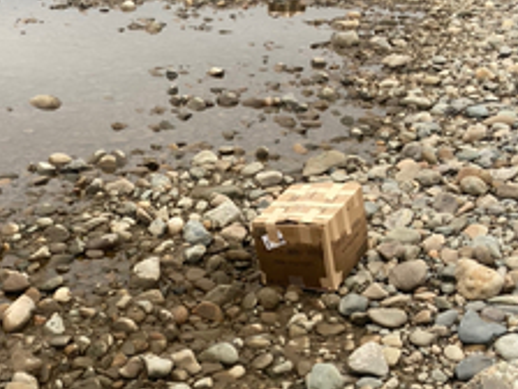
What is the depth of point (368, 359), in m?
4.848
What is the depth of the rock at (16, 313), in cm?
555.1
